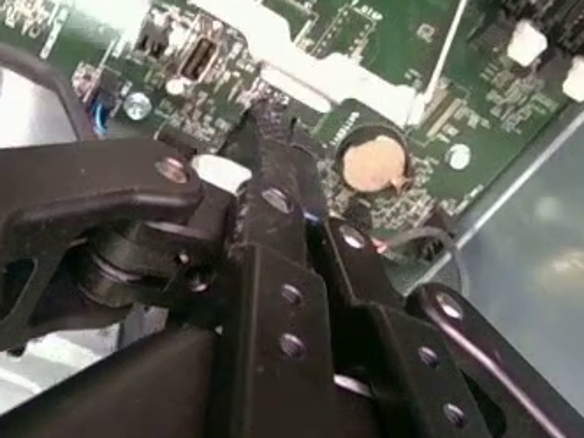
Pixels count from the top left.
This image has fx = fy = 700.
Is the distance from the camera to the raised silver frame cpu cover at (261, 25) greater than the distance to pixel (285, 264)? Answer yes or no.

yes

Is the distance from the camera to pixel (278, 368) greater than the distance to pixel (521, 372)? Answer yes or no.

no

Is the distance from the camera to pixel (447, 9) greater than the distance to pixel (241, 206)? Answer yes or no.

yes

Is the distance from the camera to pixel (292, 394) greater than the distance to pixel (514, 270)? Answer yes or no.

no

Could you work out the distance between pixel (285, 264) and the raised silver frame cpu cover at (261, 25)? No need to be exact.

about 7 cm

